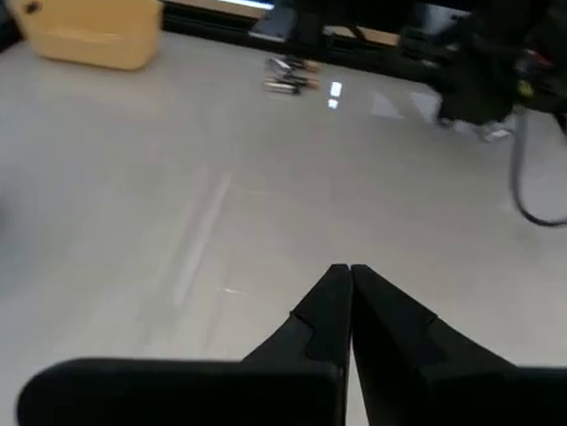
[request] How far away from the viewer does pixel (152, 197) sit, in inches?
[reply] 14.0 in
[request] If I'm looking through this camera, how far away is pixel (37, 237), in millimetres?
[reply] 313 mm
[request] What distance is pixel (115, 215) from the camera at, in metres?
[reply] 0.337 m
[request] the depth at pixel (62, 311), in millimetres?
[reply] 272 mm
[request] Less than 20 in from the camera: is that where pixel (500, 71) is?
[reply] yep
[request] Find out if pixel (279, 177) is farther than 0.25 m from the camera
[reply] yep
